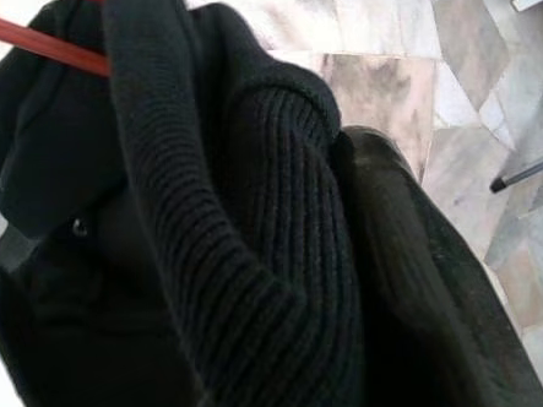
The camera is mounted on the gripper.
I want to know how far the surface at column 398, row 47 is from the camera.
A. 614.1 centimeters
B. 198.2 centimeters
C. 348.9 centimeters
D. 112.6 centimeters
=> D. 112.6 centimeters
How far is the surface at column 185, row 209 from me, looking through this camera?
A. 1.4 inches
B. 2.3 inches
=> B. 2.3 inches
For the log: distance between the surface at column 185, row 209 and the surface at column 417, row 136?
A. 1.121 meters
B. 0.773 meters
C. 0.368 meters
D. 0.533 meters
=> A. 1.121 meters
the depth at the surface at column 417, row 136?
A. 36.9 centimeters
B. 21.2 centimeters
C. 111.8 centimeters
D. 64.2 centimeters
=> C. 111.8 centimeters
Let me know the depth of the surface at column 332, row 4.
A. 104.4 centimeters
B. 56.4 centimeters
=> A. 104.4 centimeters
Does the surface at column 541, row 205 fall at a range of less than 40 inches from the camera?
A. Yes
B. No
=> B. No
